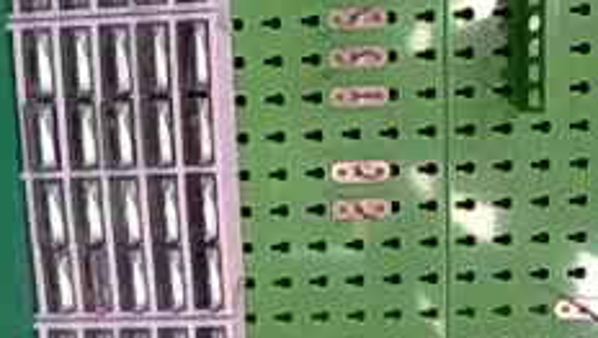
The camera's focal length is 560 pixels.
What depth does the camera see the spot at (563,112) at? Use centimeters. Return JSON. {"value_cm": 73.7}
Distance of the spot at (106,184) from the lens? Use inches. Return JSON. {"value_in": 23.2}
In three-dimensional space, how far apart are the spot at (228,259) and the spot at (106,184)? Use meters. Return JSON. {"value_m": 0.156}
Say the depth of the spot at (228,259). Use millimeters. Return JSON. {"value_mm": 622}
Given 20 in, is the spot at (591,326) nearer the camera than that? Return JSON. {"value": false}
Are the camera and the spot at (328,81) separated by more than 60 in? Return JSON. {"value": false}
